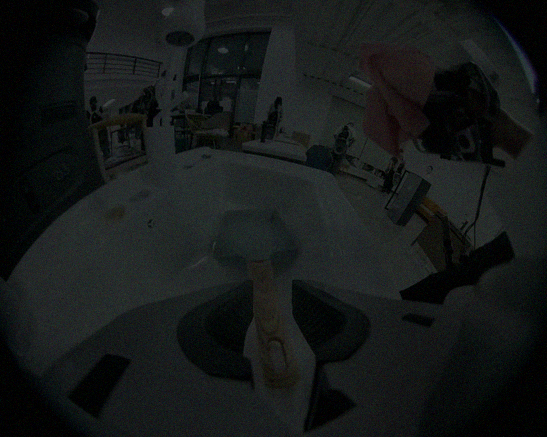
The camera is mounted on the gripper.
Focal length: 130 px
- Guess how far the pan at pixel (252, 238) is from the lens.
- It's 0.33 m away.
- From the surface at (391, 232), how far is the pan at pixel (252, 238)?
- Looks like 2.61 m.
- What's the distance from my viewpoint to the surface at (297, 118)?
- The surface at (297, 118) sits about 3.67 m away.
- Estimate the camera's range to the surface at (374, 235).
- Depth: 1.65 m.
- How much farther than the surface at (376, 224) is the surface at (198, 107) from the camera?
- About 1.61 m further away.
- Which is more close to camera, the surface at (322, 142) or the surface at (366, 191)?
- Closer: the surface at (366, 191)
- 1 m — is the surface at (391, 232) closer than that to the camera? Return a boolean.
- False
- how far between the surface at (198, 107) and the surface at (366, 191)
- They're about 6.39 m apart.
